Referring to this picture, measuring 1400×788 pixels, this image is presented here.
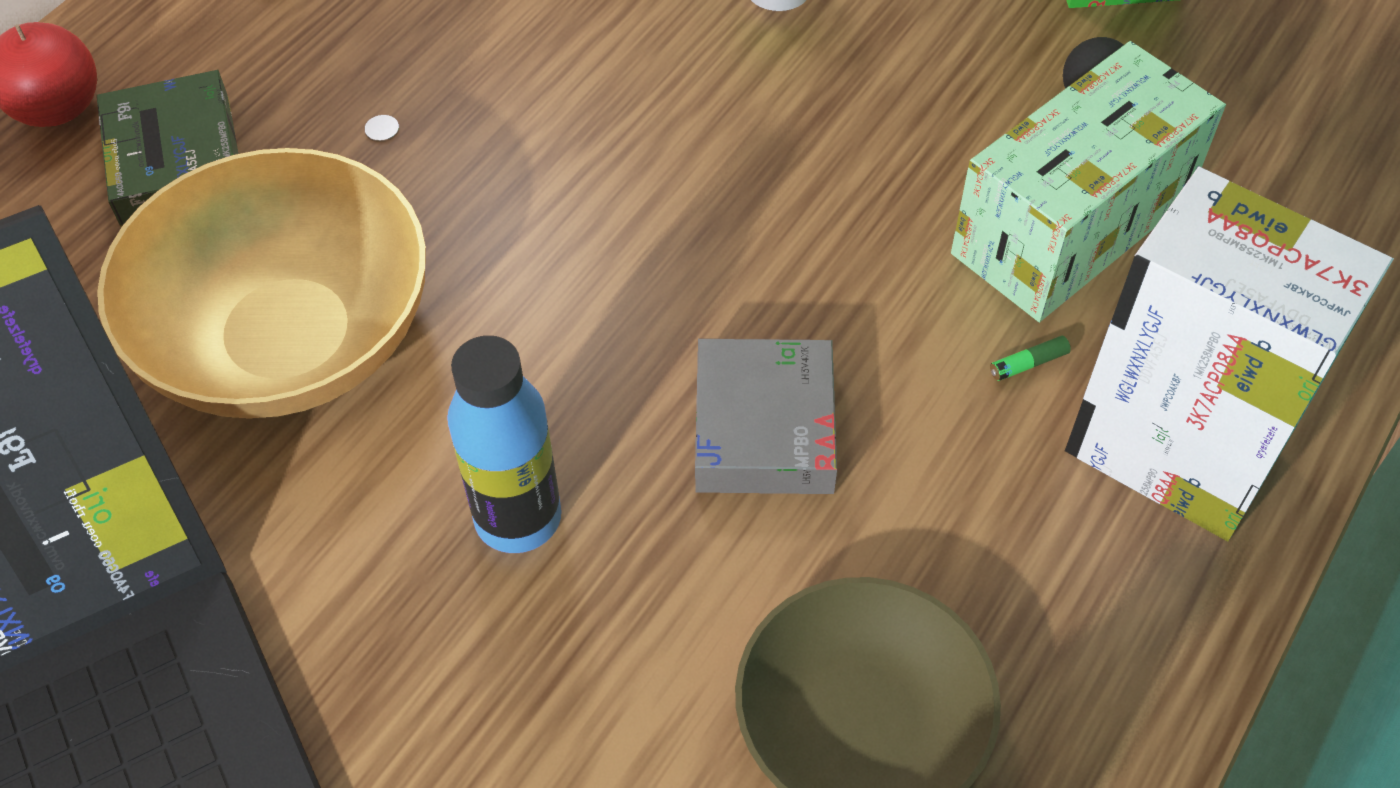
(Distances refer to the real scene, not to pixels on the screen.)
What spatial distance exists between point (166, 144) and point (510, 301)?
8.85 inches

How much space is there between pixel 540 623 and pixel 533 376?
146mm

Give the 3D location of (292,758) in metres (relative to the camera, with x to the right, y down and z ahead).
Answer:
(-0.185, 0.165, 0.705)

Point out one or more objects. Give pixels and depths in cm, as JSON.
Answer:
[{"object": "box", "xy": [1219, 348], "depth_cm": 68.1}]

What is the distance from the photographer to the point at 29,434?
26.71 inches

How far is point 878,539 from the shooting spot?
77.9 centimetres

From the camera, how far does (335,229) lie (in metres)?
0.870

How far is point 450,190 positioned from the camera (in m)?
0.909

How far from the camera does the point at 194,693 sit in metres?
0.722

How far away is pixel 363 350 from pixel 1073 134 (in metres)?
0.396

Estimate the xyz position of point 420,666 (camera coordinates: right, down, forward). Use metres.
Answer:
(-0.133, 0.130, 0.742)

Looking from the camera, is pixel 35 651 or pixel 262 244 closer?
pixel 35 651

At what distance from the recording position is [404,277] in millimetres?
842

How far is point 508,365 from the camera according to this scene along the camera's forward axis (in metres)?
0.676

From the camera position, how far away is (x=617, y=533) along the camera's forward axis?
2.565 ft

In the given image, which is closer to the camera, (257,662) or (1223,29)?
(257,662)

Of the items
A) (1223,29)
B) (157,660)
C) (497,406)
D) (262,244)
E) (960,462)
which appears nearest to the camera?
(497,406)

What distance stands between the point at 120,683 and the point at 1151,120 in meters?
0.592
